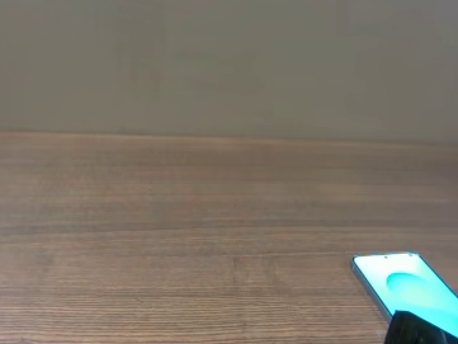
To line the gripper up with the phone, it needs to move 0.182 metres to the right.
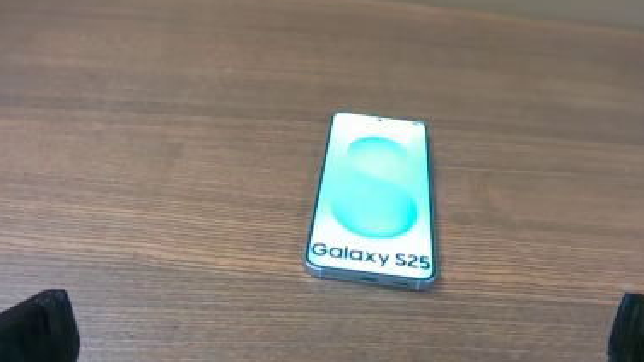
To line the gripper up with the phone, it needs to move 0.012 metres to the right.
